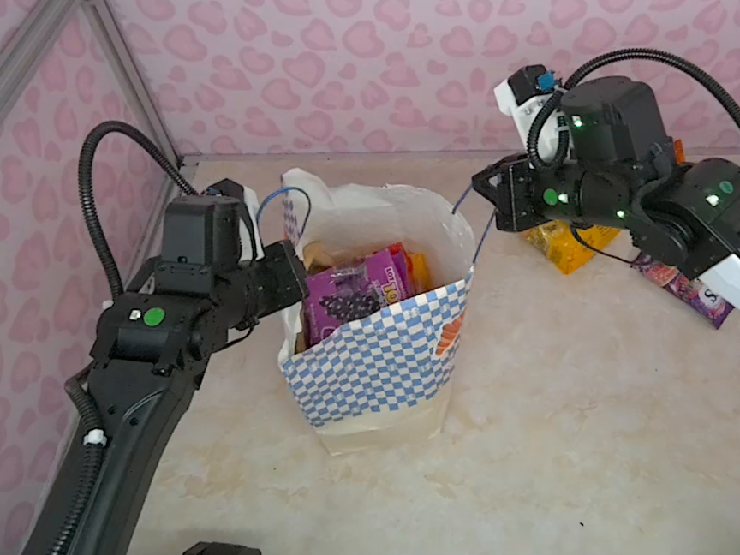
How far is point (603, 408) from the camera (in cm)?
91.6
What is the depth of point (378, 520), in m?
0.822
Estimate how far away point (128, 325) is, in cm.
48.6
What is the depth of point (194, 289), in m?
0.539
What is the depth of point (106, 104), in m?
1.054
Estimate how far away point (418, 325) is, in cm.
71.4
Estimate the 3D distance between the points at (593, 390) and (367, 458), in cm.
33.5
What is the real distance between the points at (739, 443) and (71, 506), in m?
0.820
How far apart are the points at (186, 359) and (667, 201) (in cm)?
37.9
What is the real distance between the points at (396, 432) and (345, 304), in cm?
17.4
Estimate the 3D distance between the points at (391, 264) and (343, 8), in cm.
46.4
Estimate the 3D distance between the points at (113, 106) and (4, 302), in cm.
38.8
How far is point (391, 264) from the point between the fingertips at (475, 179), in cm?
18.1
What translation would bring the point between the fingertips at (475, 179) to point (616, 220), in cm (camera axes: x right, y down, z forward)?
10.8, 4.1, -15.3
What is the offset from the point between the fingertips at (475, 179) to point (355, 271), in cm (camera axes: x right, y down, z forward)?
-14.7, 11.2, 14.2
